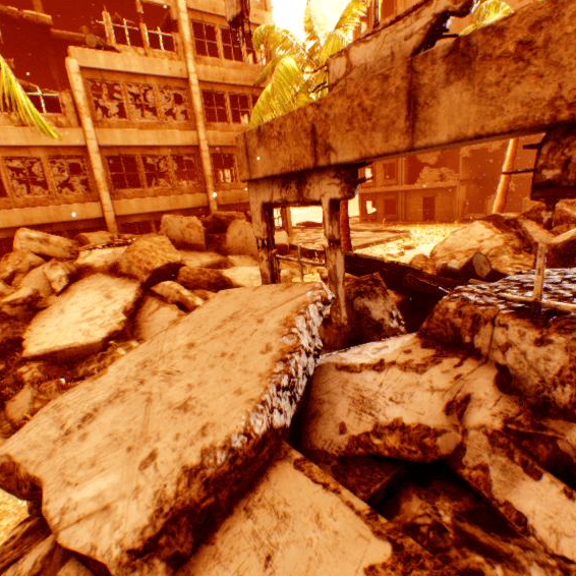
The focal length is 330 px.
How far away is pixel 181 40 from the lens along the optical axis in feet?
50.5

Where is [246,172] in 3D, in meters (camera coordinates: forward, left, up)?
(4.90, 0.62, 1.74)

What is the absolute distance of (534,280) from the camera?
7.78ft

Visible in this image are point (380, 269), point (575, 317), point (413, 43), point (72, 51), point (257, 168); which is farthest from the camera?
point (72, 51)

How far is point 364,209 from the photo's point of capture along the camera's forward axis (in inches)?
1275

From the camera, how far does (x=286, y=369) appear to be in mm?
2561

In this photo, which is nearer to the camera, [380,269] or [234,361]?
[234,361]

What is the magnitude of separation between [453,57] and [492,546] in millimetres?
3205

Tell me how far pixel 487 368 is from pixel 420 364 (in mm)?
500

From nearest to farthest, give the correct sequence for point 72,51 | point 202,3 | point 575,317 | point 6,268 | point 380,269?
point 575,317
point 380,269
point 6,268
point 72,51
point 202,3

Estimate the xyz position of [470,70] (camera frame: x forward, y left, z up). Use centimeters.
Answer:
(222, -125, 149)

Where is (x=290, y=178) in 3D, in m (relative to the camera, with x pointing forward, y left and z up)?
(4.29, -0.04, 1.45)

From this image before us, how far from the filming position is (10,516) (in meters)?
3.91

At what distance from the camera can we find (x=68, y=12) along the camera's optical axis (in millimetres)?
20227

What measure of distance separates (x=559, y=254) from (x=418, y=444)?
18.1ft

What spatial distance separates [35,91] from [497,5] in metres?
20.8

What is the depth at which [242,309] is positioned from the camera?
3611 millimetres

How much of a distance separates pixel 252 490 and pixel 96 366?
6782 millimetres

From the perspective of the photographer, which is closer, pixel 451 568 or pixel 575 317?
pixel 451 568

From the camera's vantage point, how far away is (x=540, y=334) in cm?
227

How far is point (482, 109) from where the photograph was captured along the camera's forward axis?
2.21 meters

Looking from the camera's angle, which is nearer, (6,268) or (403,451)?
(403,451)

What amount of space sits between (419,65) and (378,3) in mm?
894
